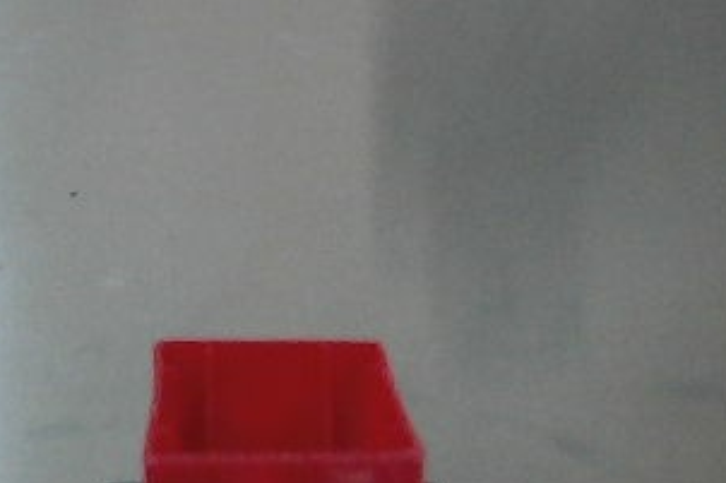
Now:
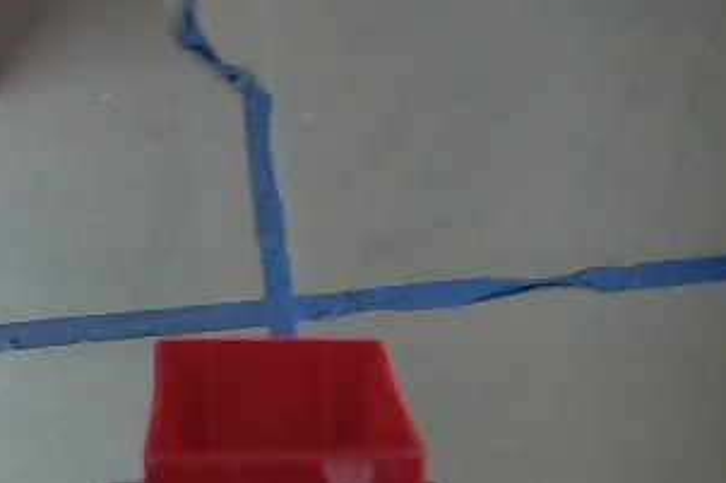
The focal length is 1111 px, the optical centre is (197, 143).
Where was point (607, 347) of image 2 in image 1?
out of view
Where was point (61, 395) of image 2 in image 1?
out of view
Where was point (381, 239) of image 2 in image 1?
out of view
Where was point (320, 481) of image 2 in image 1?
moved
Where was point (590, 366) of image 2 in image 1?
out of view
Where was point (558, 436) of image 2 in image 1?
out of view
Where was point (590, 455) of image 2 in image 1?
out of view
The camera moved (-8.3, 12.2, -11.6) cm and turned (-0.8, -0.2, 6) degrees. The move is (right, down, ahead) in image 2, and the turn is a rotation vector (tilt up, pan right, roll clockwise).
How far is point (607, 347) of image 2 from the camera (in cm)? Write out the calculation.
Same point in image 1: out of view, so can't triangulate
Estimated depth ≈ 38.7 cm
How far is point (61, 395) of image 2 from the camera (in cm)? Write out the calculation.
Same point in image 1: out of view, so can't triangulate
Estimated depth ≈ 38.8 cm
